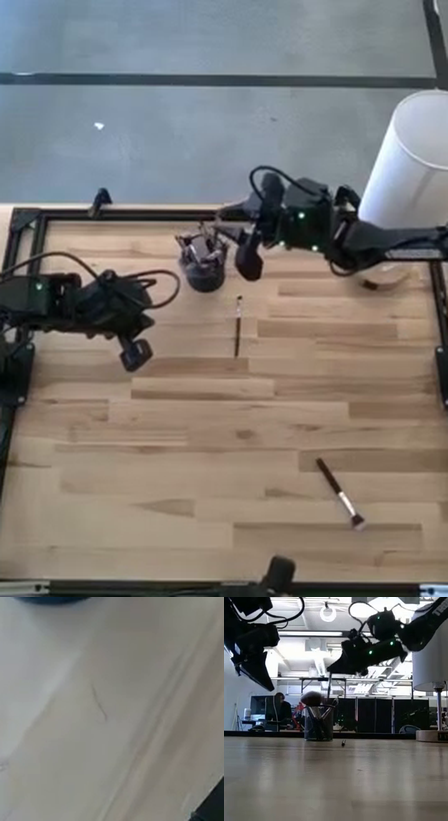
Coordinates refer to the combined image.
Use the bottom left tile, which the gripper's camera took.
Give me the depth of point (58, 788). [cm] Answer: Somewhere near 22.9 cm.
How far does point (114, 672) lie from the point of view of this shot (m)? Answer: The camera is 0.242 m from point (114, 672).
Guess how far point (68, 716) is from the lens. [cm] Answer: The depth is 24.0 cm.
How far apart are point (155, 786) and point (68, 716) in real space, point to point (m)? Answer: It's about 0.058 m.
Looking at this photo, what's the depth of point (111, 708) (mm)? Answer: I'd say 237 mm.
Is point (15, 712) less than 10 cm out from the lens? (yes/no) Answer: No.
